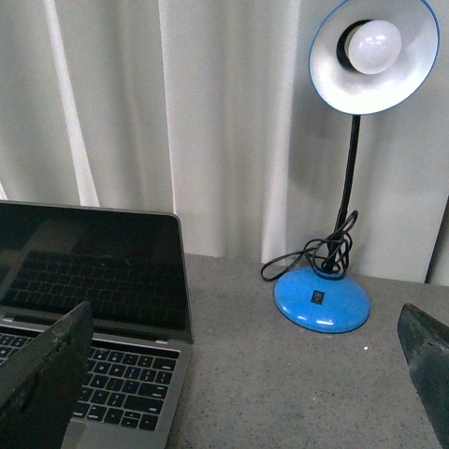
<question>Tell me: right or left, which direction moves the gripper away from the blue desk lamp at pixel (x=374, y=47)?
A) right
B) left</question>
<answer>B</answer>
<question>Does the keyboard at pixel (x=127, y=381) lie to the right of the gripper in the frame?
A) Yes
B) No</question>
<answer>B</answer>
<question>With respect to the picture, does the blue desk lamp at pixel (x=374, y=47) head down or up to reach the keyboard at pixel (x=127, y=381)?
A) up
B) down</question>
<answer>B</answer>
